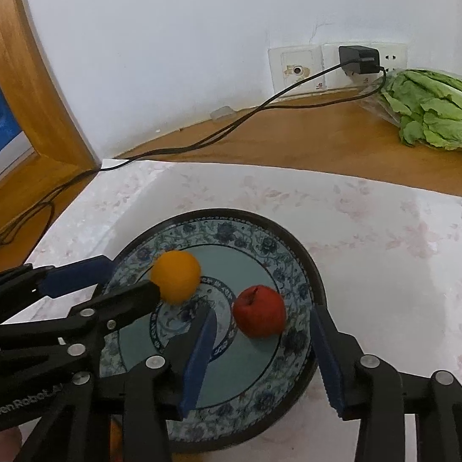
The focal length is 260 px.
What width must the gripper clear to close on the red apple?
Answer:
2.9 cm
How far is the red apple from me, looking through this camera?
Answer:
13.5 cm
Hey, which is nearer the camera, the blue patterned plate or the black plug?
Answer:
the blue patterned plate
